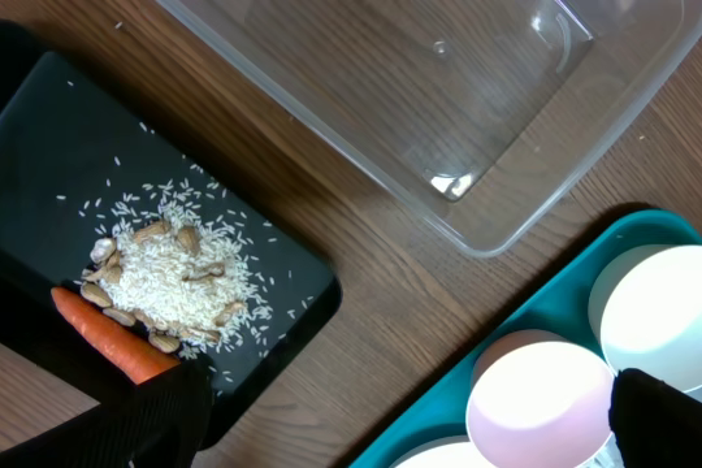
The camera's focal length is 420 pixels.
If you cut the photo in half but wanted to keep the part of the black tray @ x=65, y=128, which half would you keep, left or right?
=> Left.
To start with the rightmost of the two items in the image, which should the arm pick up, the carrot or the cup?
=> The cup.
Scanning the photo from the right edge inward, does the carrot show up later than the cup?
=> Yes.
Would a gripper entering from the left border of the photo reach the black tray @ x=65, y=128 sooner than one entering from the right border?
=> Yes.
